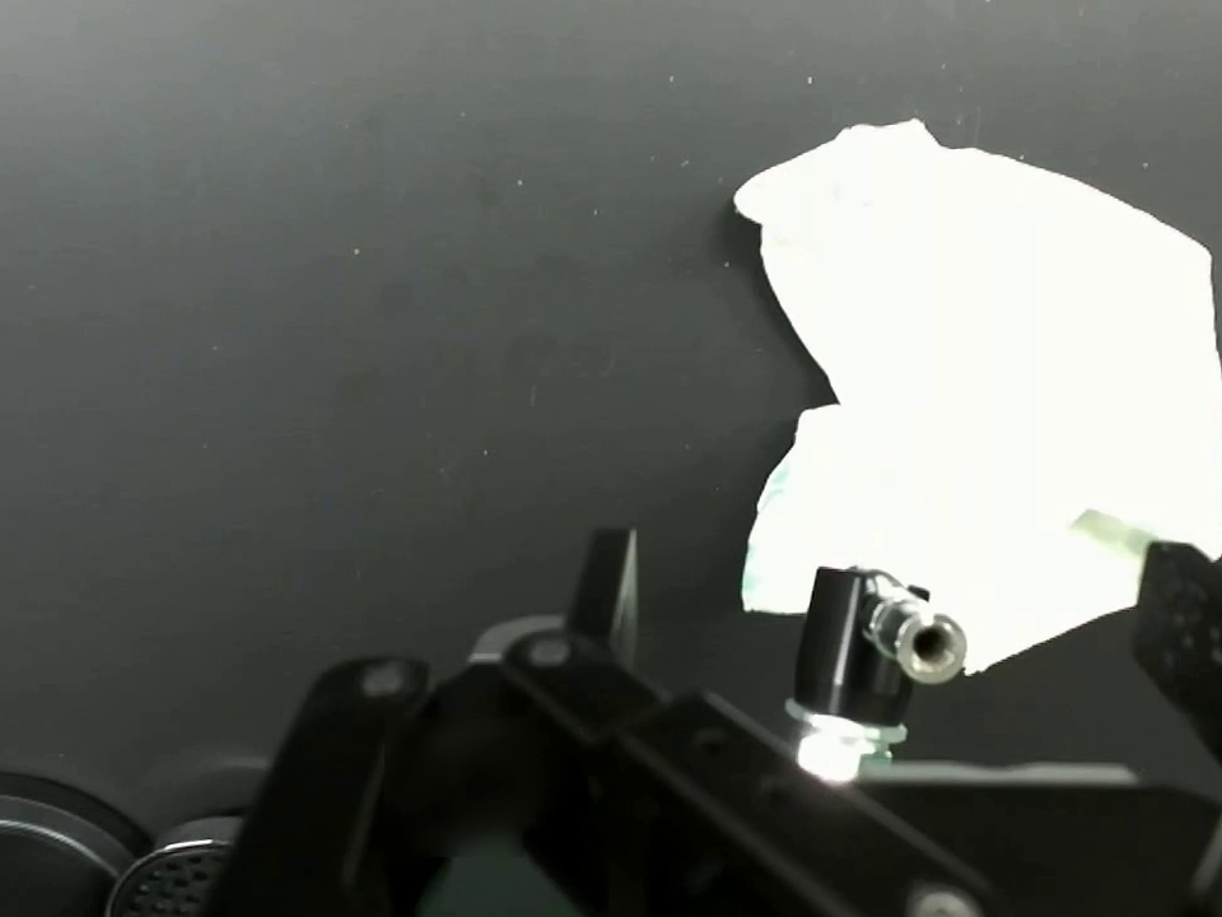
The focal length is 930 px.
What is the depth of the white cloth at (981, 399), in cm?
39.4
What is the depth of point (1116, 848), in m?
0.087
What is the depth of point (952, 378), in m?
0.369
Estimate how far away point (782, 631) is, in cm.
40.8
